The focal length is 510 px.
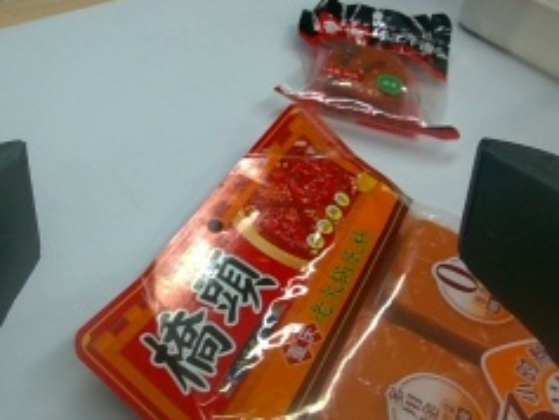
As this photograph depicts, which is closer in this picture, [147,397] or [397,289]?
[147,397]

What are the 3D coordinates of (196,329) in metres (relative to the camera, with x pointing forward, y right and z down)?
(0.210, -0.034, 0.049)

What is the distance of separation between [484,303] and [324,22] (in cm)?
25.6

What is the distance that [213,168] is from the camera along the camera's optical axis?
29.0 centimetres

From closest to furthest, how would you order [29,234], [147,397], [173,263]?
[29,234], [147,397], [173,263]

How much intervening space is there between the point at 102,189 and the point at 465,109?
0.259m

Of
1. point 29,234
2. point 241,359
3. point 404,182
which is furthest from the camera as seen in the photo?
point 404,182

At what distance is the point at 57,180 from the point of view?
10.26 inches

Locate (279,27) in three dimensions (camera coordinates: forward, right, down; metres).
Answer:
(0.412, -0.001, -0.148)

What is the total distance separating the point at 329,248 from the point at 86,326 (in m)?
0.120

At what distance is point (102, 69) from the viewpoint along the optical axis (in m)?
0.332

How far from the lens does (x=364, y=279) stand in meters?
0.239

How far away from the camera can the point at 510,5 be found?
1.368 feet

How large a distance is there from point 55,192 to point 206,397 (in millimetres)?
134

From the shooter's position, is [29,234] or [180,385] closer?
[29,234]

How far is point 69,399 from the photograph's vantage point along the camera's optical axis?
19.0 cm

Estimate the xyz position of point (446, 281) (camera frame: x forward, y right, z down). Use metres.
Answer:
(0.240, 0.074, 0.032)

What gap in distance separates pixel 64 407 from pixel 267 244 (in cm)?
11.1

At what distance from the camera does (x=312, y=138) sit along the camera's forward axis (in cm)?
29.0

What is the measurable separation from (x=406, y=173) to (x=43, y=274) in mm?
212

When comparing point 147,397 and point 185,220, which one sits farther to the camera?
point 185,220

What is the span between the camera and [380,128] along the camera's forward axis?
0.333 m

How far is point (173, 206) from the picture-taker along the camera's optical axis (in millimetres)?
265
